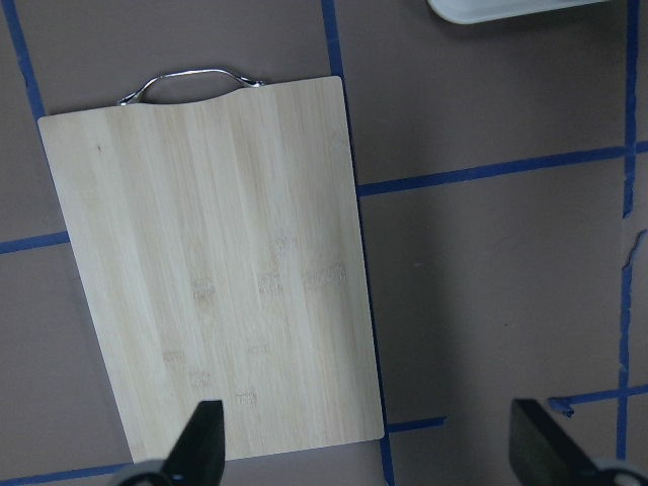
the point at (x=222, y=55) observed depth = 36.6 centimetres
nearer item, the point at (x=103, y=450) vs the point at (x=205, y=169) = The point at (x=205, y=169)
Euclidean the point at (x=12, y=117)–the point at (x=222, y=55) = 17.6 centimetres
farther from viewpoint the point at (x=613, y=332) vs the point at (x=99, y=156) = The point at (x=613, y=332)
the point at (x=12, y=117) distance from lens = 37.2 centimetres
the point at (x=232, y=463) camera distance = 46.2 centimetres
